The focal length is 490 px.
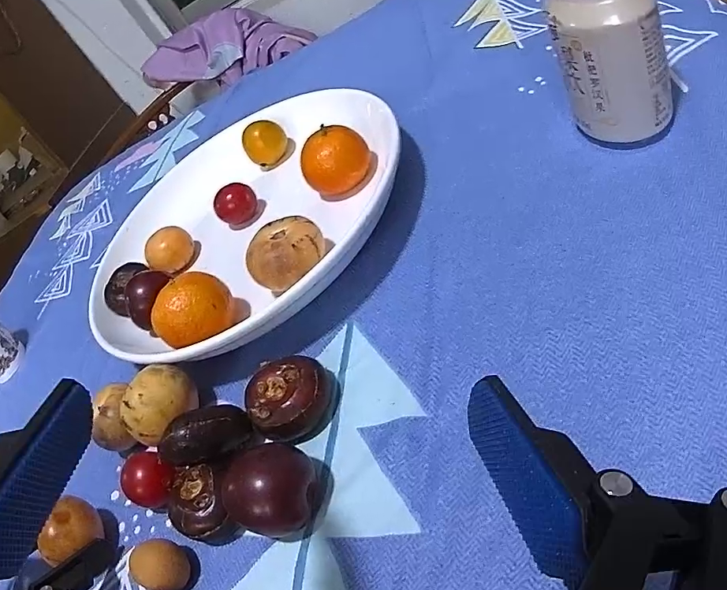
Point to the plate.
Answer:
(382, 174)

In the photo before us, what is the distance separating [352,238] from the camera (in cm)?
23.9

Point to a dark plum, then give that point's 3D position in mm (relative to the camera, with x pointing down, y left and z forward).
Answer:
[270, 488], at (75, 34, 175)

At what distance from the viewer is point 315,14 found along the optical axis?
123.8cm

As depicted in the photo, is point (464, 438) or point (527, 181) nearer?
point (464, 438)

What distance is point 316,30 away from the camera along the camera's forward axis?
4.181 feet

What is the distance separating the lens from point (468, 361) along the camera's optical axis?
0.209 metres

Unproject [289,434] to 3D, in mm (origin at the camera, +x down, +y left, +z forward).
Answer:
(64, 32, 212)

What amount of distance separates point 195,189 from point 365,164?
187 mm

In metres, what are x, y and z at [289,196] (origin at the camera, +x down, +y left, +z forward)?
(-0.072, 0.053, 0.345)

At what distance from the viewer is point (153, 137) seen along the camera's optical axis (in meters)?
0.635

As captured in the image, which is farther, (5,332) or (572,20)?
(5,332)

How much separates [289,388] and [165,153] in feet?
1.479

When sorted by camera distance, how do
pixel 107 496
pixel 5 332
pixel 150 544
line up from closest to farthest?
pixel 150 544 < pixel 107 496 < pixel 5 332

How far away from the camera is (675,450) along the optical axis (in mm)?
141

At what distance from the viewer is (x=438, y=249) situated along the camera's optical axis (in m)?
0.258

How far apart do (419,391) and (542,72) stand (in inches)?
9.77

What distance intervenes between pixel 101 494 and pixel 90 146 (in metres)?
1.278

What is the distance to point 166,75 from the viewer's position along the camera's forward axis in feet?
3.536
